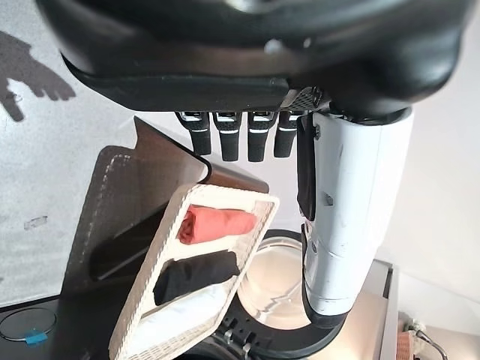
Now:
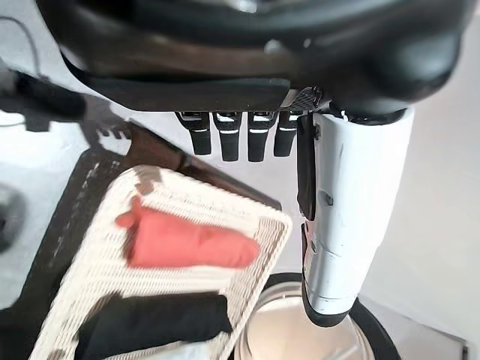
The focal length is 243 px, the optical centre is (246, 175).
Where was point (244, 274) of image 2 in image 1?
[245, 236]
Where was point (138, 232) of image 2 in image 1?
[194, 222]
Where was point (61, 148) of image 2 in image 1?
[83, 149]
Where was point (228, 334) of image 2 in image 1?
[236, 276]
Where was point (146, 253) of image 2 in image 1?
[200, 234]
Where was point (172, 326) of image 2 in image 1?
[205, 276]
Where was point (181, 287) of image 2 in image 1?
[207, 251]
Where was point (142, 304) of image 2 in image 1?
[187, 265]
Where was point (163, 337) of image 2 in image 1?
[201, 283]
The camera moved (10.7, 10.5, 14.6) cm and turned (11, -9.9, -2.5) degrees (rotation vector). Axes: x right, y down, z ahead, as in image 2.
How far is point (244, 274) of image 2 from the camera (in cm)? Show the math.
Match in image 1: (245, 236)
Lens distortion: small
Without the rotation = (245, 236) rotated by (-11, 9.9, 2.5) degrees = (285, 291)
Shift in x = 285 - 244 = 41 px
Pixels from centre = 285 - 246 = 39 px
Depth = (focal length × move right - pixels from centre × move ahead) / shift = (243 × 10.7 - 39 × 14.6) / 41 = (2600.1 - 569.4) / 41 = 2030.7 / 41 = 49.5 cm
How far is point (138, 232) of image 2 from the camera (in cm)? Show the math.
Match in image 1: (194, 222)
Lens distortion: small
Without the rotation = (194, 222) rotated by (-11, 9.9, 2.5) degrees = (232, 270)
Shift in x = 232 - 138 = 94 px
Pixels from centre = 232 - 246 = -14 px
Depth = (focal length × move right - pixels from centre × move ahead) / shift = (243 × 10.7 - (-14) × 14.6) / 94 = (2600.1 - (-204.4)) / 94 = 2804.5 / 94 = 29.8 cm
